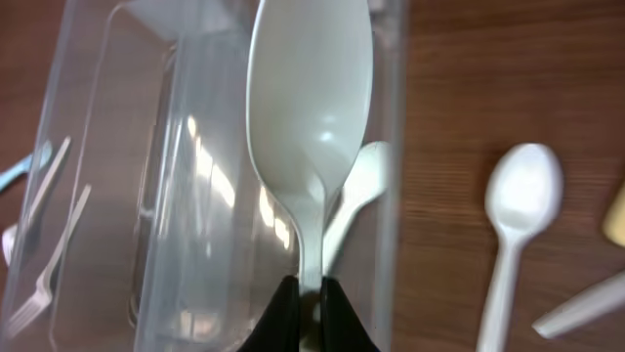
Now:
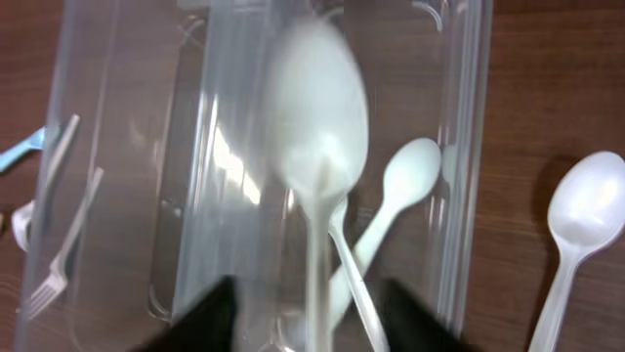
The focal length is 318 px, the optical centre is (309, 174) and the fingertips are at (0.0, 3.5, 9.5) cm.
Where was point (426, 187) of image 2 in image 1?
[382, 184]
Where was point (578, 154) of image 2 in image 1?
[507, 148]
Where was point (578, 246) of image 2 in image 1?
[519, 231]
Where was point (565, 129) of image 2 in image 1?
[498, 127]
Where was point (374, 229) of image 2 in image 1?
[335, 226]
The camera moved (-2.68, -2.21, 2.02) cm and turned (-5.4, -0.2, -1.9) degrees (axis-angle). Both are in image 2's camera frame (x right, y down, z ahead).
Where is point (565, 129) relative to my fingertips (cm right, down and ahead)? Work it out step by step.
Match in image 1: (498, 127)
Lens distortion: small
Without the rotation = (498, 127) rotated by (5.4, 0.2, 1.9) degrees = (505, 102)
Disparity in x = 505 - 565 = -60 px
Pixels from centre = 505 - 309 = 196 px
Depth = (focal length × move right - pixels from centre × move ahead) / disparity = (318 × (-2.68) - 196 × 2.02) / (-60) = (-852.24 - 395.92) / (-60) = -1248.16 / (-60) = 20.8 cm
Right of the camera ≈ 17.0 cm
Down from the camera ≈ -3.0 cm
From the fingertips = (right, down, depth) - fingertips = (17.0, -3.0, 20.8) - (0.0, 3.5, 9.5) = (17.0, -6.5, 11.3) cm
If I closed now, would that point be between the fingertips? no
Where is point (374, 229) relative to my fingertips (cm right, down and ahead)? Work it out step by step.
Match in image 1: (335, 226)
Lens distortion: small
Without the rotation = (335, 226) rotated by (5.4, 0.2, 1.9) degrees = (335, 196)
Disparity in x = 335 - 374 = -39 px
Pixels from centre = 335 - 309 = 26 px
Depth = (focal length × move right - pixels from centre × move ahead) / disparity = (318 × (-2.68) - 26 × 2.02) / (-39) = (-852.24 - 52.52) / (-39) = -904.76 / (-39) = 23.2 cm
Right of the camera = (x - centre x) × depth / focal length = (374 - 309) × 23.2 / 318 = 4.7 cm
Down from the camera = (y - centre y) × depth / focal length = (229 - 174) × 23.2 / 318 = 4.0 cm
From the fingertips = (right, down, depth) - fingertips = (4.7, 4.0, 23.2) - (0.0, 3.5, 9.5) = (4.7, 0.5, 13.7) cm
If I closed now, would that point be between the fingertips? no
